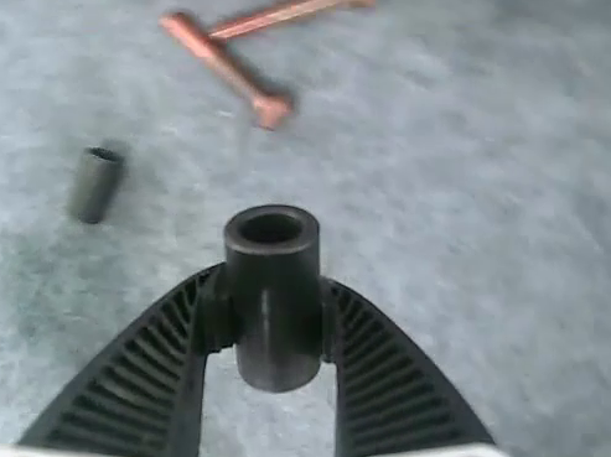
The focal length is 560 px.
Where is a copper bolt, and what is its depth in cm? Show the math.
Location: (273, 108)
Endpoints: (175, 13), (282, 120)
Apparent size = sqrt((282 - 175)**2 + (120 - 13)**2) = 151 px
True size ~ 7.0 cm
Distance = focal length * true size / apparent size = 560 * 7.0 / 151 = 26.0 cm
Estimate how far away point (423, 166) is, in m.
0.256
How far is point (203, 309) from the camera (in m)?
0.114
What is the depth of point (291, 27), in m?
0.256
